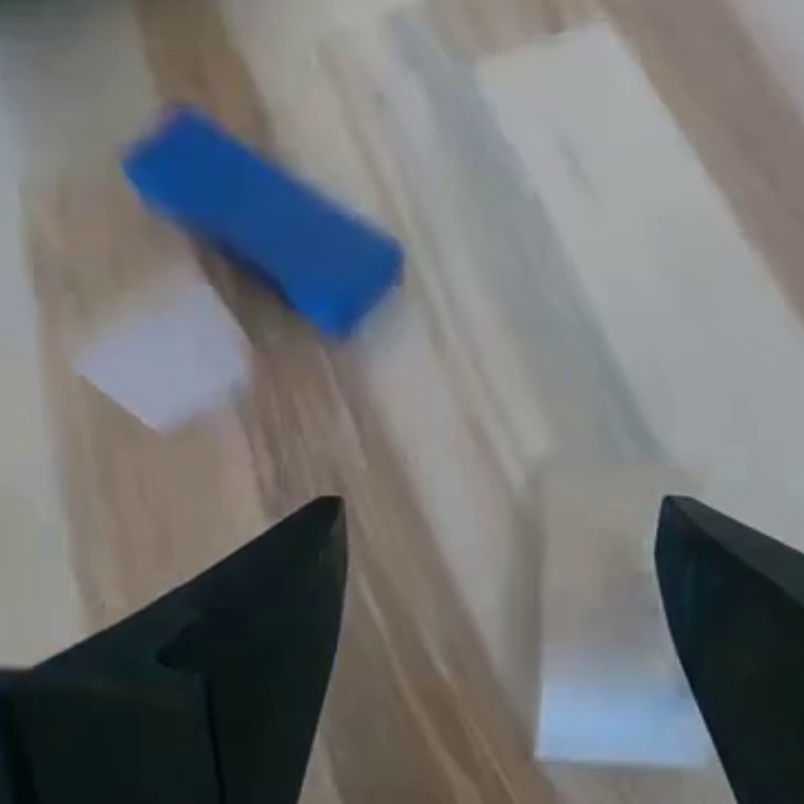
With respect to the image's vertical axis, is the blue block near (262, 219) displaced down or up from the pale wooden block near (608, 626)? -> up
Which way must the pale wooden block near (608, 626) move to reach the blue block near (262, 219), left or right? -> left
